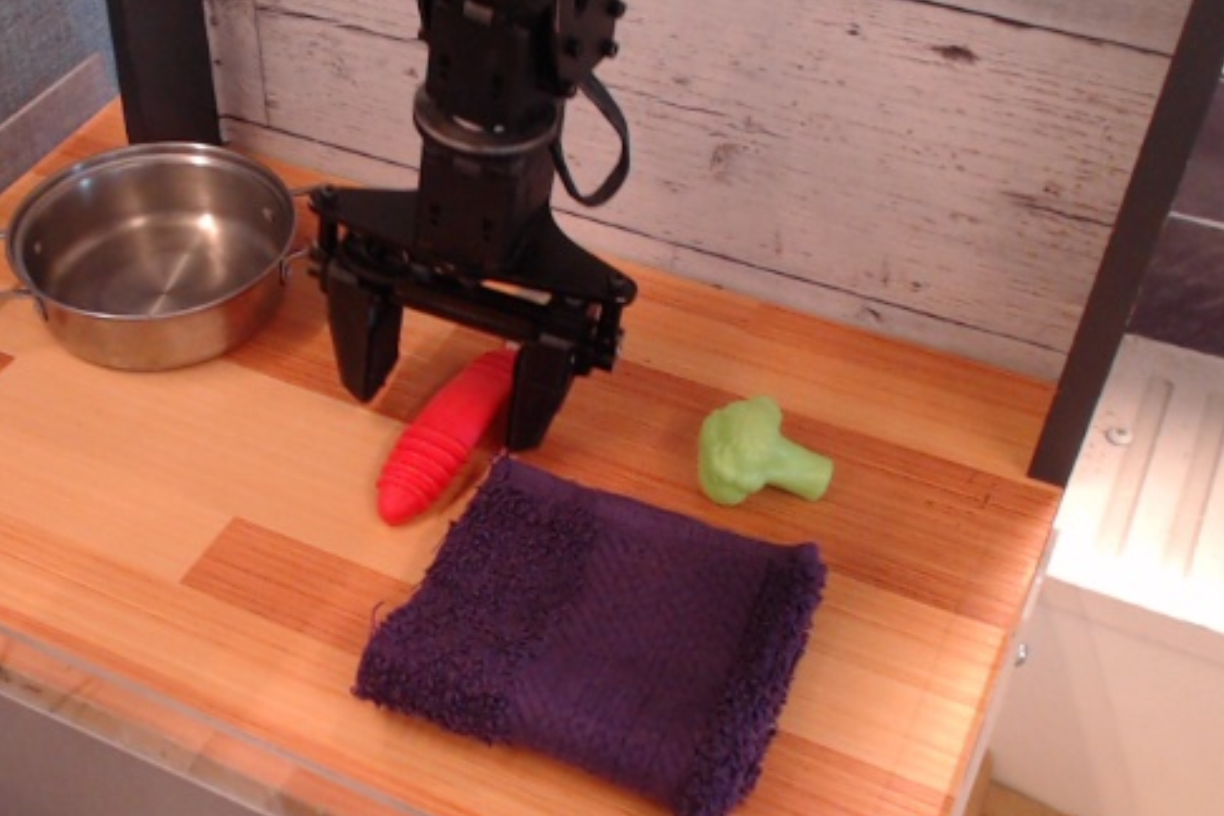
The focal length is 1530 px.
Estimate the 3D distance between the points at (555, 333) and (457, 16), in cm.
9.9
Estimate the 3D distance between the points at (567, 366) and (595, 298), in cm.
2.3
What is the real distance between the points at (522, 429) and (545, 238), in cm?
6.0
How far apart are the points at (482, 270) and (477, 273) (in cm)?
0.2
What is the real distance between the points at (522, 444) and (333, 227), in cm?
8.9
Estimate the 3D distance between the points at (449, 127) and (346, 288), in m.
0.07
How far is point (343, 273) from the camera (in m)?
0.46
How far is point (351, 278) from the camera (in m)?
0.46
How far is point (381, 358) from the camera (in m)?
0.50
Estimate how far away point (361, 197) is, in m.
0.46
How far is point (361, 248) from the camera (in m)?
0.46
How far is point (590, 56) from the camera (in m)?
0.41
